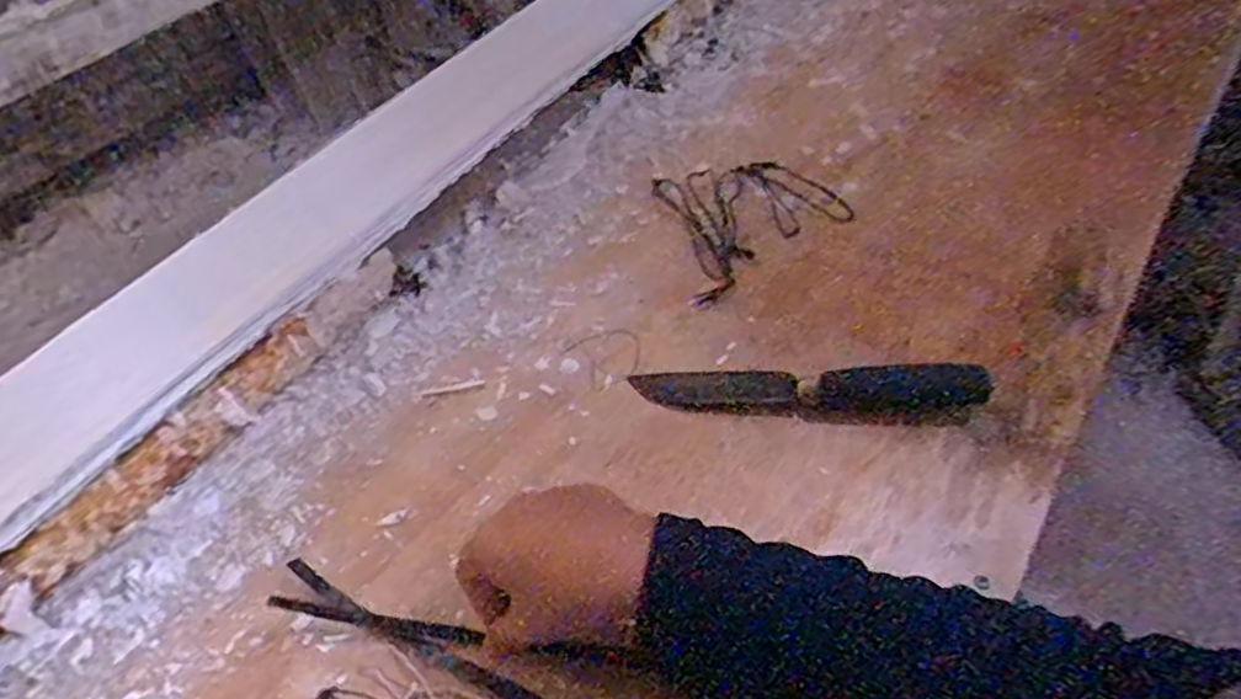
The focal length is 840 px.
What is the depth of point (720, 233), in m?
0.65
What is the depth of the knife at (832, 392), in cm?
52.9
